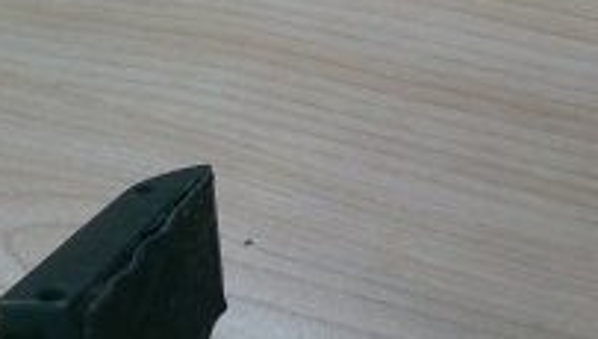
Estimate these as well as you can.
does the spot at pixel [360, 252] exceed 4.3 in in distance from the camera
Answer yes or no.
yes

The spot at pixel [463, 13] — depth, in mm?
183 mm

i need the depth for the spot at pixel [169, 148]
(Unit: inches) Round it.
7 in

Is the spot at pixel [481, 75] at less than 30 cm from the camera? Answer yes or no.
yes

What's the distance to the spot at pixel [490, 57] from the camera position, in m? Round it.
0.17 m

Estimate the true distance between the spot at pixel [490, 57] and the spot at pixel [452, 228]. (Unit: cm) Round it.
6 cm

